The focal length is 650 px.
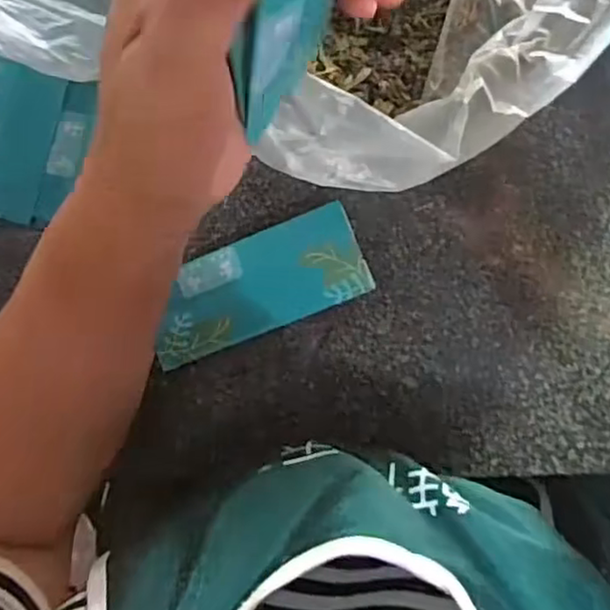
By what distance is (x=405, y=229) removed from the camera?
1.253 feet

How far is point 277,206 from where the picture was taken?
38.8cm

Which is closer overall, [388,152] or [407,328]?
[388,152]

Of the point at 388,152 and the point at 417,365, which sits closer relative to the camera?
the point at 388,152

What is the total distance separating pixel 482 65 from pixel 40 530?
0.283 m

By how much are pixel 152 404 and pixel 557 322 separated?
237 mm

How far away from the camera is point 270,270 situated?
0.373 meters

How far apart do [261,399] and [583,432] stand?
18.1 centimetres

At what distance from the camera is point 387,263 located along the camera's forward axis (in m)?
0.384

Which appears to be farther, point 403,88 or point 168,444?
point 168,444

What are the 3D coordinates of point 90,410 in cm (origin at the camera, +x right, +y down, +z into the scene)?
(-9.7, 4.5, 30.3)

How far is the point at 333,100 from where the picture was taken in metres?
0.248

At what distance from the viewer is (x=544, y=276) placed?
1.250ft

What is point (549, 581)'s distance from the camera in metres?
0.281

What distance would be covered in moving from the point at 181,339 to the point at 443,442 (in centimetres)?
16.0

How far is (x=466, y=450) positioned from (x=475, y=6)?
24.0 cm

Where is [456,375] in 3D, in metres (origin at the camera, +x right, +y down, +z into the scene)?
(0.085, 0.036, 0.389)

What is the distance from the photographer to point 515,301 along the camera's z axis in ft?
1.254

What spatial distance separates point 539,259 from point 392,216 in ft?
0.283

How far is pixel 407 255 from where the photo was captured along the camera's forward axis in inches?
15.10

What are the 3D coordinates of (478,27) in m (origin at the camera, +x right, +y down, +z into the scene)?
(0.077, -0.124, 0.277)
